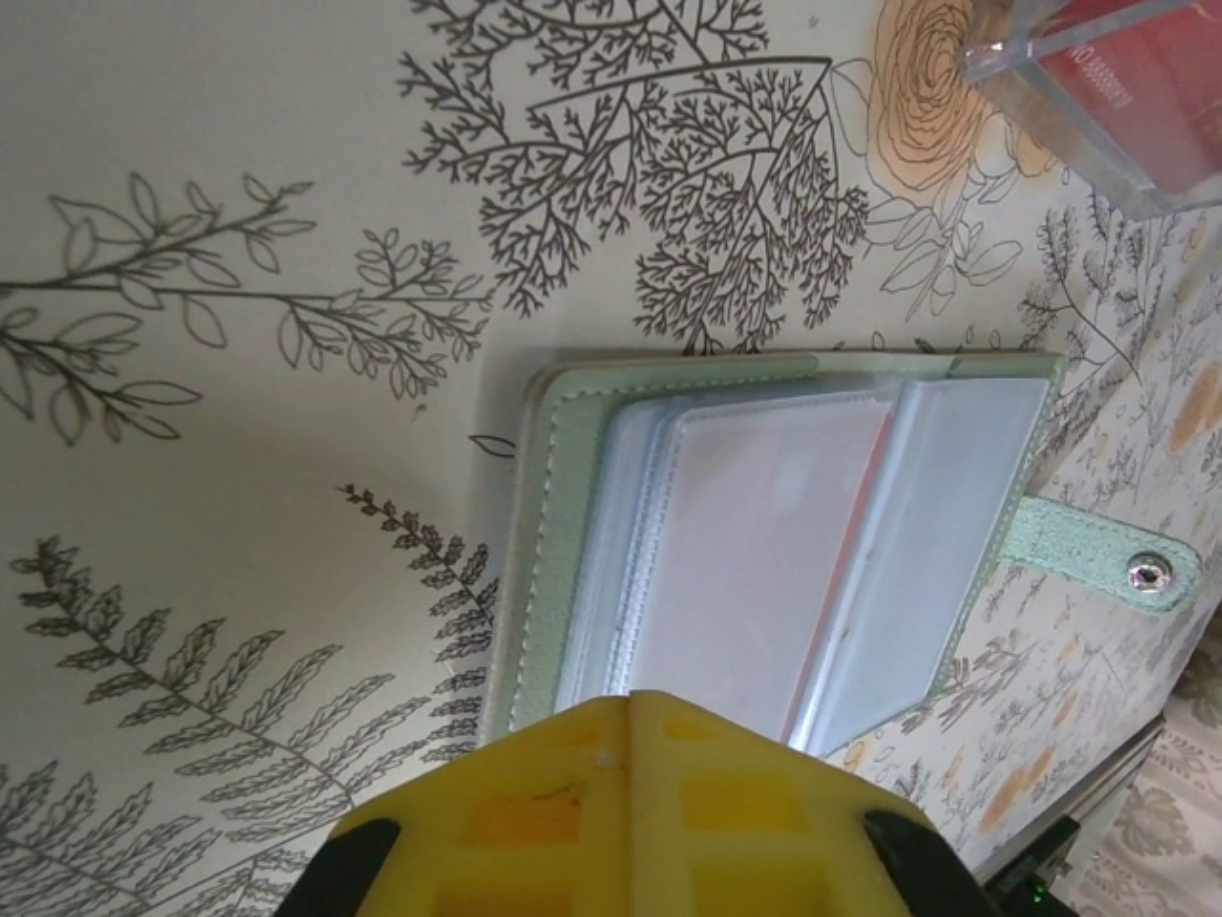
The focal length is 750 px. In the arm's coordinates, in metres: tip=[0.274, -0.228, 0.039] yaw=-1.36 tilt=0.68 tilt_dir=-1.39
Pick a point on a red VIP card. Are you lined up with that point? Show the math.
Red VIP card: at (1148, 77)
Where the gripper would land if it went straight down: (550, 657)
Error right in the image ≈ 0.120 m
Error up in the image ≈ 0.073 m
Image right, in the arm's axes = (cos(yaw), sin(yaw)) = (cos(-1.36), sin(-1.36)) = (0.209, -0.978)
Image up, in the arm's axes = (-sin(yaw), cos(yaw)) = (0.978, 0.209)
Move = error right × image right + error up × image up = 0.120 × (0.209, -0.978) + 0.073 × (0.978, 0.209) = (0.096, -0.102) m
Goal = tip + move = (0.274, -0.228) + (0.096, -0.102) = (0.370, -0.330) m
Length of the move = √(0.096² + (-0.102)²) = 0.140 m
Lined up (within 0.02 m)? 0.140 ≥ 0.02, so no
